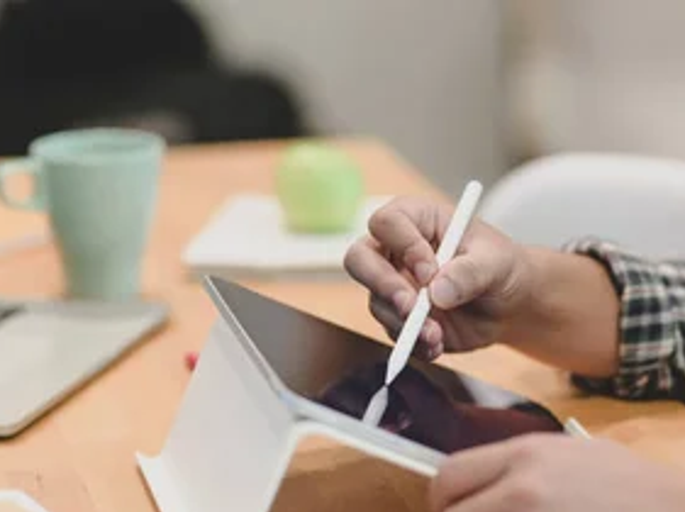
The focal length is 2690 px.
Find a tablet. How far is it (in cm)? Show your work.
Location: (359, 374)
Edge pixels: (208, 291), (559, 432)
Size in the image = √((559 − 208)² + (432 − 291)²) = 378 px
True size ≈ 21.3 cm
Depth = focal length × true size / size in the image = 2690 × 21.3 / 378 = 151.6 cm
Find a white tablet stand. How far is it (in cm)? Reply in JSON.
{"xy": [230, 464], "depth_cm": 145.7}
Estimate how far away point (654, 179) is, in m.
2.179
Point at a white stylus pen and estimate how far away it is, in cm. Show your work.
Location: (440, 262)
Edge pixels: (386, 384), (476, 181)
Size in the image = √((476 − 386)² + (384 − 181)²) = 222 px
True size ≈ 13.2 cm
Depth = focal length × true size / size in the image = 2690 × 13.2 / 222 = 159.9 cm
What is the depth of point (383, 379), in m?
1.528
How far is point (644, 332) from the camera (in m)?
1.688
